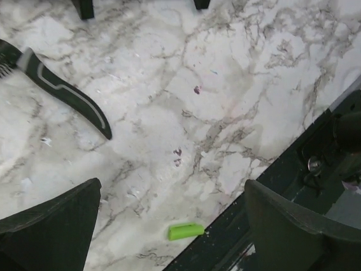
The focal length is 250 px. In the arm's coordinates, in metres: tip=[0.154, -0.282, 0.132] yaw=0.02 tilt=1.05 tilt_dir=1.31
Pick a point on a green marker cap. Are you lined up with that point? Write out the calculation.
Green marker cap: pixel (185, 231)
Spot straight below the gripper: (126, 183)
Error right in the image ≈ 0.066 m
Error up in the image ≈ -0.052 m
Image right, in the arm's axes = (cos(yaw), sin(yaw)) = (cos(0.02), sin(0.02)) = (1.000, 0.020)
Image up, in the arm's axes = (-sin(yaw), cos(yaw)) = (-0.020, 1.000)
Move = error right × image right + error up × image up = 0.066 × (1.000, 0.020) + (-0.052) × (-0.020, 1.000) = (0.067, -0.051) m
Goal = tip + move = (0.154, -0.282) + (0.067, -0.051) = (0.221, -0.333) m
Distance to move = √(0.067² + (-0.051)²) = 0.084 m
Lined up (within 0.02 m)? 0.084 ≥ 0.02, so no
